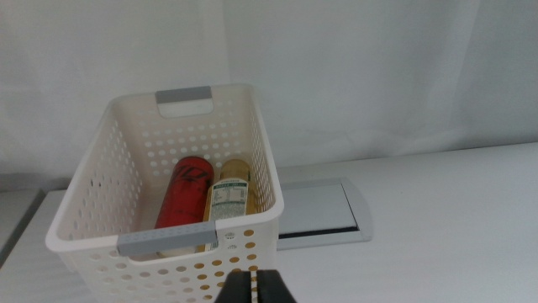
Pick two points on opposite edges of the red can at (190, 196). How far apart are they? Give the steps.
Physical span ≈ 4.5 cm
Opposite edges: (167, 189), (205, 201)
Apparent span = √((205 - 167)² + (201 - 189)²) = 40 px
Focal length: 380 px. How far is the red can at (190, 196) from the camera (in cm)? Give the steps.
Depth = focal length · physical span / apparent span = 380 · 4.5 / 40 = 42.8 cm
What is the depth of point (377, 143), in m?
0.584
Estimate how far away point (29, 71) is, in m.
0.497
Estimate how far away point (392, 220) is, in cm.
48.4
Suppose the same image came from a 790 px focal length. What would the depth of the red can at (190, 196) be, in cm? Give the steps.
Depth = focal length · physical span / apparent span = 790 · 4.5 / 40 = 88.9 cm
